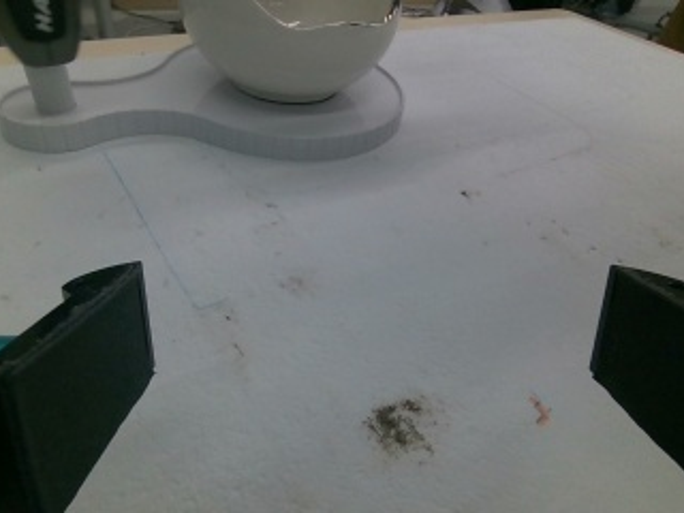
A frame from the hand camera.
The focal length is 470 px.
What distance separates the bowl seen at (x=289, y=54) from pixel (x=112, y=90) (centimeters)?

12 centimeters

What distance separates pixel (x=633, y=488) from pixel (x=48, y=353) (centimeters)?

18 centimeters

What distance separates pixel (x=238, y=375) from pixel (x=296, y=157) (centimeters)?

15 centimeters

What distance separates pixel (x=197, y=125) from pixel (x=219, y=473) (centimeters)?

20 centimeters

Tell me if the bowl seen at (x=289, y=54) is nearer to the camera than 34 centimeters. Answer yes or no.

yes

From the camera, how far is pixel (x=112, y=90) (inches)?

11 inches

